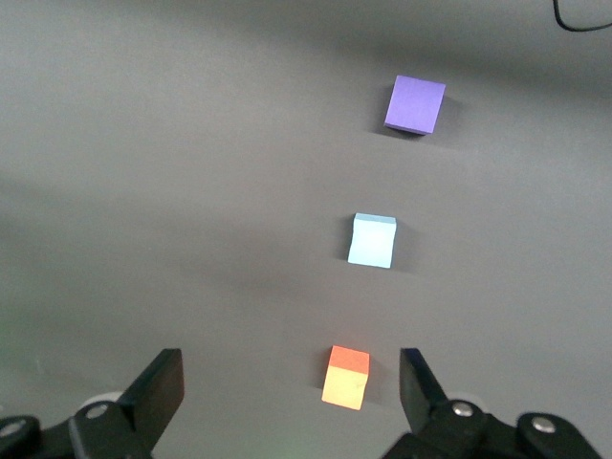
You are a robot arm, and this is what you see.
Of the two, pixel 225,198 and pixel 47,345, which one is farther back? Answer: pixel 47,345
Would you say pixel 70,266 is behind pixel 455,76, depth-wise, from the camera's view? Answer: yes
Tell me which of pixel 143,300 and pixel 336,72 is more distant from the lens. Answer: pixel 143,300
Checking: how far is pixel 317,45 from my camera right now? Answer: 52.3 centimeters
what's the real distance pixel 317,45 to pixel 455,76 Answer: 19.5 centimeters
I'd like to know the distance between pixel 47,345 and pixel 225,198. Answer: 47.9 centimeters
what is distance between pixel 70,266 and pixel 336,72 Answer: 57.3 centimeters
